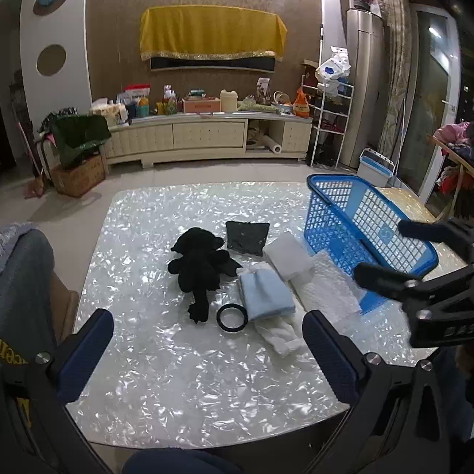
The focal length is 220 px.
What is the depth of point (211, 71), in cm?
143.4
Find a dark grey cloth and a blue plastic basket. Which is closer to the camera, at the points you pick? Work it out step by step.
Dark grey cloth: at (247, 237), depth ~ 43.4 cm
Blue plastic basket: at (360, 233), depth ~ 25.9 cm
Depths: 25.9 < 43.4
Answer: blue plastic basket
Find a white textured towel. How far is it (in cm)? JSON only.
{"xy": [327, 288], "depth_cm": 29.8}
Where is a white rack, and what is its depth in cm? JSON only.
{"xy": [330, 124], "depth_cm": 160.1}
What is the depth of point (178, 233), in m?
0.459
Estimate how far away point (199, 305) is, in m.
0.318
